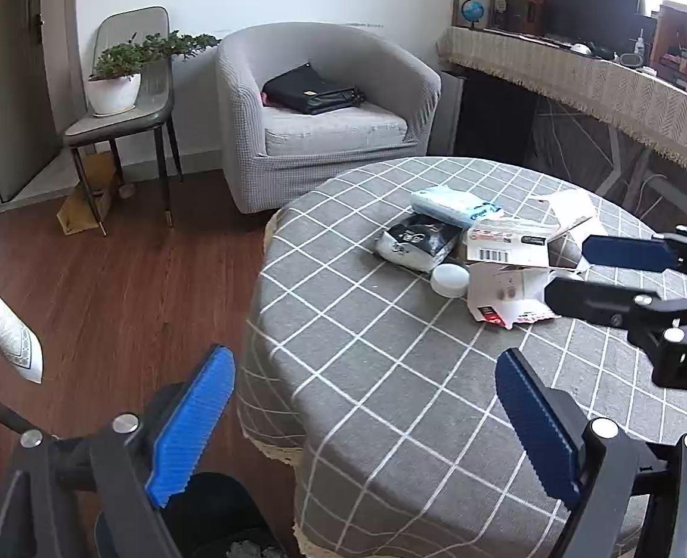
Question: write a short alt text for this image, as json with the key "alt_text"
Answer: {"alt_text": "gripper jaws with blue pads beside a cloth-covered round table holding a few packages, with a grey armchair behind"}

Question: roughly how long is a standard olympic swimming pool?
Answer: 50 metres

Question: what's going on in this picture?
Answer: black gripper jaws with blue pads are held near a round table with a grey checked cloth and some packages on it, in a room with an armchair and a potted plant on a chair.

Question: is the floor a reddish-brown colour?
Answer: yes, it is

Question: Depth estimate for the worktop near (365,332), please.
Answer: ~0.25 m.

